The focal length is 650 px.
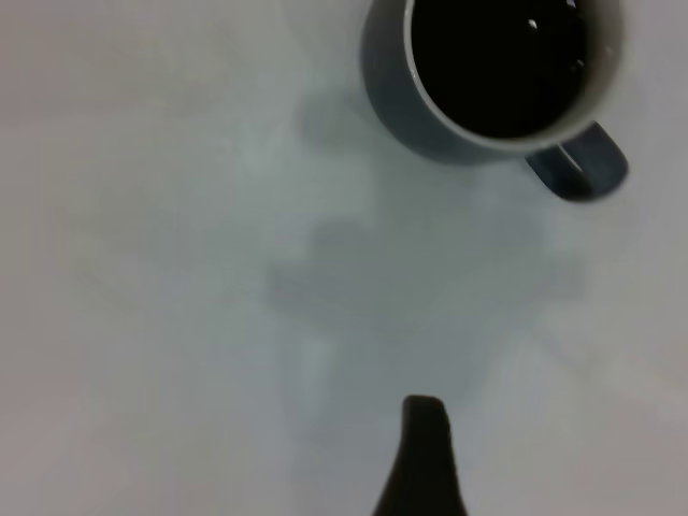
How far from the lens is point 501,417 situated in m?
0.346

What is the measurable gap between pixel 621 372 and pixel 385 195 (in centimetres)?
15.9

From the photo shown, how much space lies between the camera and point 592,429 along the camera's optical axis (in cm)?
35.3

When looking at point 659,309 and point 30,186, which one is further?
point 659,309

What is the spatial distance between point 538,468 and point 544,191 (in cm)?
14.8

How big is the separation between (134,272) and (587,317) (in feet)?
0.753

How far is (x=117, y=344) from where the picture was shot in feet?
1.048

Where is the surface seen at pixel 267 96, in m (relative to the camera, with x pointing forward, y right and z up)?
(0.309, -0.033, 0.079)

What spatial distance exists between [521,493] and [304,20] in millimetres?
268

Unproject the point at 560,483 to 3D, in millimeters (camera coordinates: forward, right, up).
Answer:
(356, 120, -119)

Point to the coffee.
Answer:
(493, 59)

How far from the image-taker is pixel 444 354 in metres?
0.337

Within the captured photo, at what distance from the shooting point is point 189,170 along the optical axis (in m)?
0.310

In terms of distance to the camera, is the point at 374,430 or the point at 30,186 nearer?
the point at 30,186

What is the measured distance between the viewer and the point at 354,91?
0.312 meters

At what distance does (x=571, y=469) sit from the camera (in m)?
0.355

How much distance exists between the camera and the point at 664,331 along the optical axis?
0.347 metres
